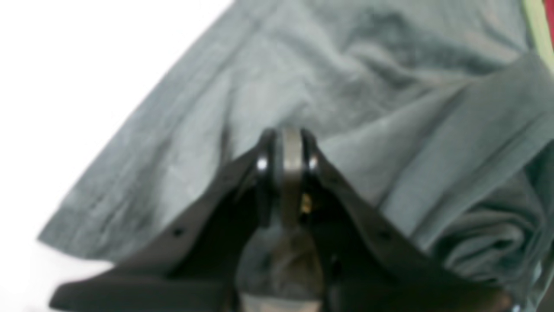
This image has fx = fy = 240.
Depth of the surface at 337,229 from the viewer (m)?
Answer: 0.074
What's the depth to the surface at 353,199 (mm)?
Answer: 75
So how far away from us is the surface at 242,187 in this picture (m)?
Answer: 0.084
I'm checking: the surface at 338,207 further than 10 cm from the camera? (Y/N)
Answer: N.
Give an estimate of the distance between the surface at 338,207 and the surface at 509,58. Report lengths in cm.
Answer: 24.7
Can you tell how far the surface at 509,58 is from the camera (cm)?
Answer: 20.4
